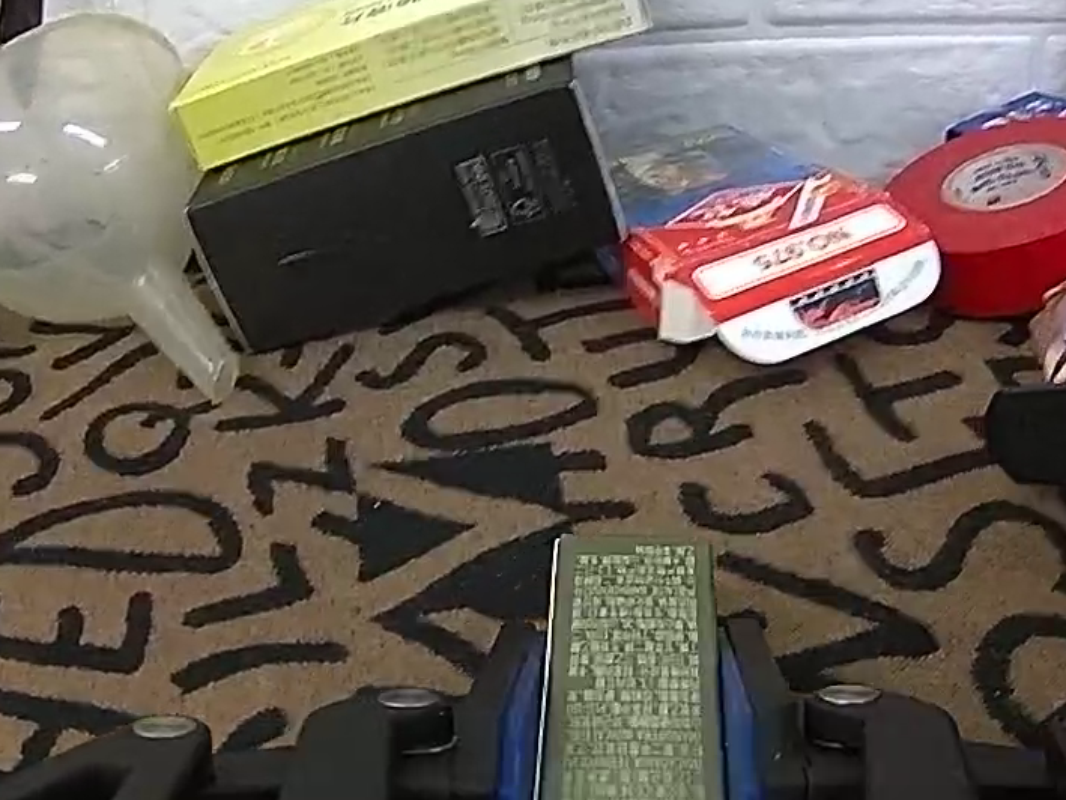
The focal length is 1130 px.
Suppose the red-and-white pack and a cup placed at the exact middle of the image trade positions. Which way does the cup travel, right or left? Answer: right
For the red-and-white pack to be kept by the crop, which half of the frame should be trimmed off, left or right? Answer: left
